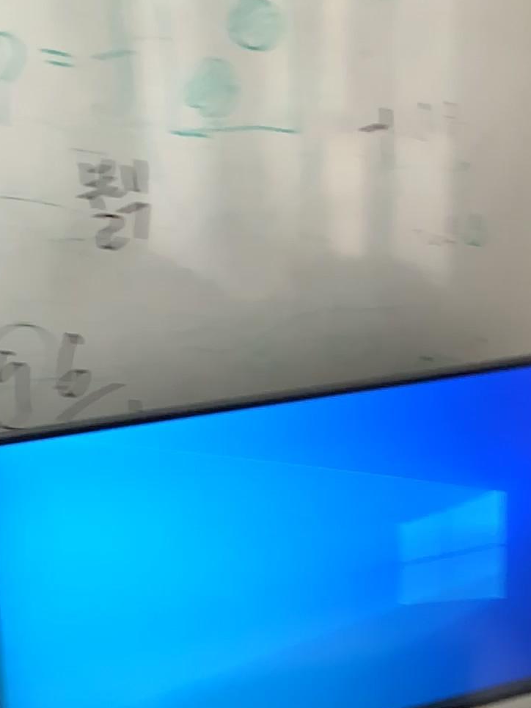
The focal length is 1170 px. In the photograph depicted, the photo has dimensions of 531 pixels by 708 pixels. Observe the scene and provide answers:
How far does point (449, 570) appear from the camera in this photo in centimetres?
104

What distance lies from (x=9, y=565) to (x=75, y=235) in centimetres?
29

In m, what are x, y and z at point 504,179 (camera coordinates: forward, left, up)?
(1.15, -0.24, 0.17)

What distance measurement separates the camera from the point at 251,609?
98 centimetres

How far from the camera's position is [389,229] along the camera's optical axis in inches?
43.9

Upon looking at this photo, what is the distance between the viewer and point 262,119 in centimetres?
104

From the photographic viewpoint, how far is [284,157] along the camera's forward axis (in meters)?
1.06

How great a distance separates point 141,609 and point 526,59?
63cm

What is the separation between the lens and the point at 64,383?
1034 mm

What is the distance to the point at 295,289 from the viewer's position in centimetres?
110

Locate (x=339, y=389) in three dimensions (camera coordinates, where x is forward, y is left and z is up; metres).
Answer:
(1.11, -0.07, -0.03)

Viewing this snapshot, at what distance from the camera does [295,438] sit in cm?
95

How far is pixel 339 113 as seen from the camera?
106 cm

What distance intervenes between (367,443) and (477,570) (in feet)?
0.57

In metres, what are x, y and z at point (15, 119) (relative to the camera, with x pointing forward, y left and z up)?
(0.96, 0.20, 0.19)
